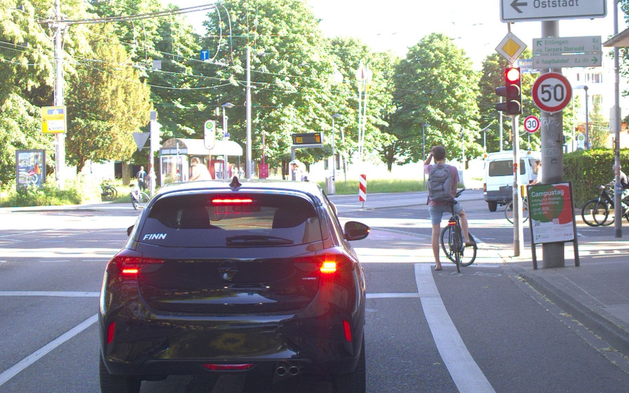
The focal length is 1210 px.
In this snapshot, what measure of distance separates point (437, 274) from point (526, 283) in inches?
59.8

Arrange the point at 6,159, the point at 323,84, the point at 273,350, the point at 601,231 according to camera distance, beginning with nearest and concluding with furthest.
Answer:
the point at 273,350
the point at 601,231
the point at 6,159
the point at 323,84

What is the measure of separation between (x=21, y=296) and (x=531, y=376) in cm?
742

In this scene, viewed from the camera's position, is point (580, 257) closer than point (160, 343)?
No

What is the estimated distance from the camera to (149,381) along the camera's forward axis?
7.43m

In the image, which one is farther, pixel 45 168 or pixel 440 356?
pixel 45 168

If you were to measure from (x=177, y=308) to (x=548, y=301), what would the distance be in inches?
301

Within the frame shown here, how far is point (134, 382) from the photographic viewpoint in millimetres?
7549

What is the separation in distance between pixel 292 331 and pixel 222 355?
1.44 feet

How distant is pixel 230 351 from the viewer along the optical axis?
7166 mm

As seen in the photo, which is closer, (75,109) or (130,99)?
(75,109)

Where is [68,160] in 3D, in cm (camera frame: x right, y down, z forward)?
(-1141, -167, 5609)

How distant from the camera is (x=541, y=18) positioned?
58.2 ft

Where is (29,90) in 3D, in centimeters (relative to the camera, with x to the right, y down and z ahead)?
(-1429, -529, 6066)

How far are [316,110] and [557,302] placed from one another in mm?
66074

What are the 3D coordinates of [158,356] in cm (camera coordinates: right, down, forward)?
(-95, 96, 736)

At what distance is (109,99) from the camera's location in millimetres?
63133

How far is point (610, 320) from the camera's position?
1131 centimetres

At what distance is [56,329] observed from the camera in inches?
461

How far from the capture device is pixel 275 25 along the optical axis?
73.9m

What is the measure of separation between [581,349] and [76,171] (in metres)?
47.9

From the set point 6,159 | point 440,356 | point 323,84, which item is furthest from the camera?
point 323,84

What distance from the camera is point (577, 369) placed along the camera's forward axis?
9.35m
